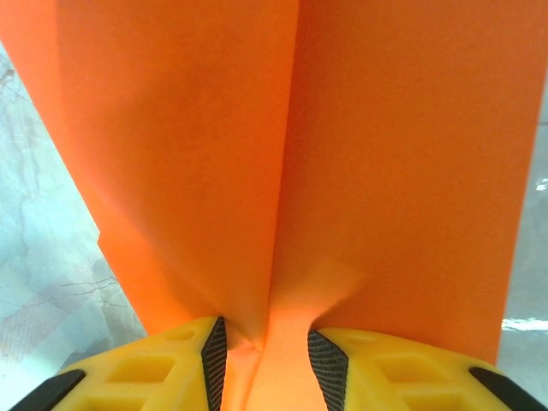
How far from the camera would you say pixel (271, 342) is?
A: 9.0cm B: 4.6cm C: 2.3cm
A: 9.0cm
How much distance separates the camera from pixel (219, 240)?
A: 11.8cm B: 7.9cm
B: 7.9cm
What is the true 3D distance from pixel (219, 240) to pixel (91, 278)?
A: 1.1cm B: 2.4cm C: 4.9cm D: 10.1cm
C: 4.9cm
Looking at this photo, what's the depth of pixel (292, 75)?
A: 3.3cm B: 6.1cm
B: 6.1cm
